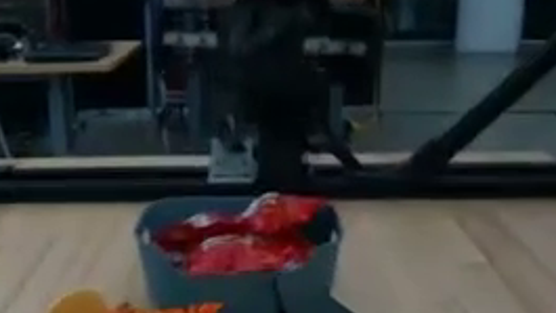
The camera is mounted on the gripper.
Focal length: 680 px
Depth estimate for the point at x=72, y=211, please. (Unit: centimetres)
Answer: 70.7 centimetres.
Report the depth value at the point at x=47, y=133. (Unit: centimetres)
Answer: 284.9 centimetres or so.
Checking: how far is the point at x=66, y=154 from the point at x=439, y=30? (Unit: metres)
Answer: Straight line: 3.112 metres.
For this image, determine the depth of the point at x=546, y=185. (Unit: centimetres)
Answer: Its depth is about 77.0 centimetres.
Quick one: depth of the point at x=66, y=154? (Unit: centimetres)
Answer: 284.6 centimetres.
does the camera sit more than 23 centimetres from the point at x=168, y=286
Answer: yes
